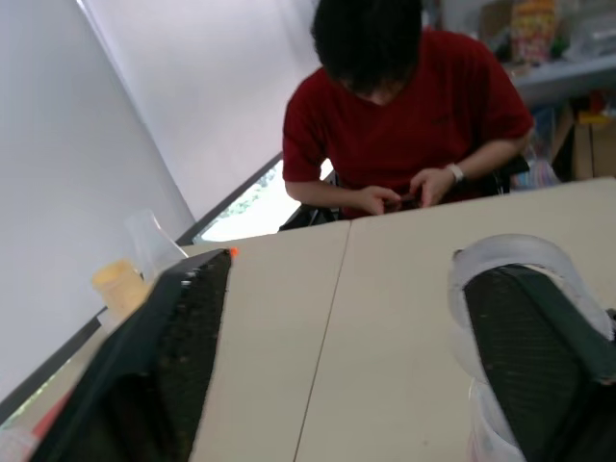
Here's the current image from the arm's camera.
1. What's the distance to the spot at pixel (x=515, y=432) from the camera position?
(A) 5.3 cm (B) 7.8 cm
B
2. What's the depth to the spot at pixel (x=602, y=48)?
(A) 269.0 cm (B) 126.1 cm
B
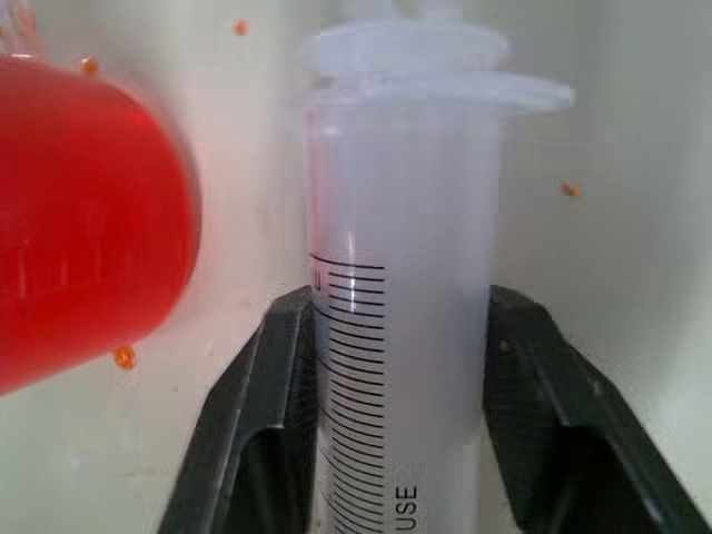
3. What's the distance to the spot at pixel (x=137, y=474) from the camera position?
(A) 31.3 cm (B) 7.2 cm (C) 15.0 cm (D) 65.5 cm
C
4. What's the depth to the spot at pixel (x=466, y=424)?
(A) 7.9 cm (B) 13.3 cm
A
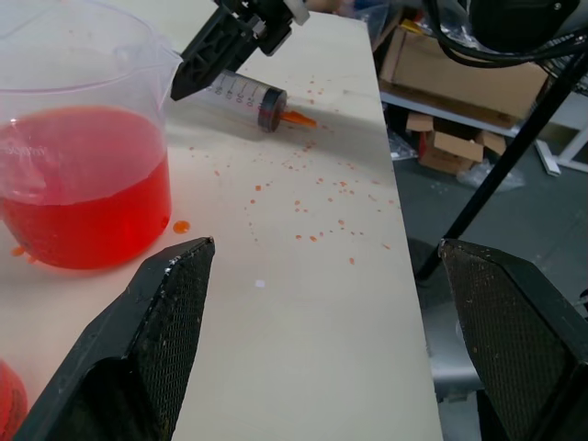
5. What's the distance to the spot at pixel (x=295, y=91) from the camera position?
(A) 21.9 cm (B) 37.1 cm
B
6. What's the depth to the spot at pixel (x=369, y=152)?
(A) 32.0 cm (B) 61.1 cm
A
